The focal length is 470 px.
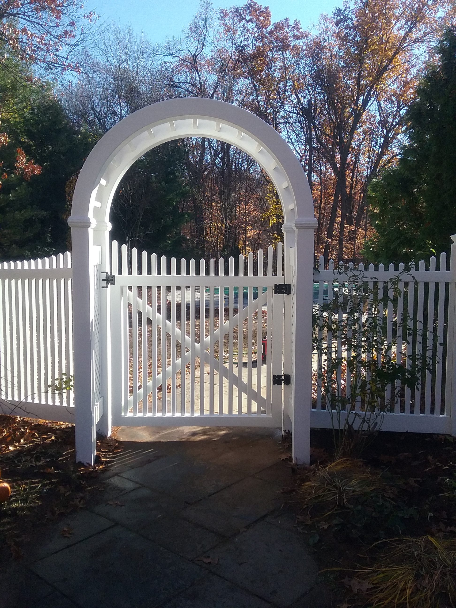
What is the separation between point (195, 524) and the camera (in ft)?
10.1

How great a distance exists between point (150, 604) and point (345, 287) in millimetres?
3043

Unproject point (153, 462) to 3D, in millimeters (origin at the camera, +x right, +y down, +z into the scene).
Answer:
(-636, 1365, 4027)

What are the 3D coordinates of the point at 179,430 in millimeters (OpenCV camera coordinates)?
(-497, 1302, 4836)

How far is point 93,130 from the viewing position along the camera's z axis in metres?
20.7

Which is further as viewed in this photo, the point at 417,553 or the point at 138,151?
the point at 138,151

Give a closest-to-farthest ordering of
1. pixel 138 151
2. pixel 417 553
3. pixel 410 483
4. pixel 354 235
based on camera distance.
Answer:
pixel 417 553, pixel 410 483, pixel 138 151, pixel 354 235

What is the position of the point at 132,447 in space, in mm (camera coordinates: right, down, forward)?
(-889, 1339, 4371)

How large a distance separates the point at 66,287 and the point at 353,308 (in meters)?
2.84

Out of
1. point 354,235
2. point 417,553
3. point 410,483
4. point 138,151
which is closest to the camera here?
point 417,553

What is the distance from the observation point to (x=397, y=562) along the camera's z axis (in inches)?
101

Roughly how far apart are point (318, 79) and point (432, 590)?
824 inches

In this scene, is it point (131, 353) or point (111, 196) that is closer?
point (111, 196)

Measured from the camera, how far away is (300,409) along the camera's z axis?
155 inches

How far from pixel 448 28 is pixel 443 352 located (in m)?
4.33

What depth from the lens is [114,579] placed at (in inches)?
99.0

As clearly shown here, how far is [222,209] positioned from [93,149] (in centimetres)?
1720

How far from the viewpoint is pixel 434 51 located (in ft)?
20.7

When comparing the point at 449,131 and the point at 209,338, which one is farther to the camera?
the point at 449,131

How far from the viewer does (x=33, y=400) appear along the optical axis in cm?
500

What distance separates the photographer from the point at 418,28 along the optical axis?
18.7 m

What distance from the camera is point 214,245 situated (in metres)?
19.8

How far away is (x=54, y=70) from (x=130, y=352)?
6.95 meters
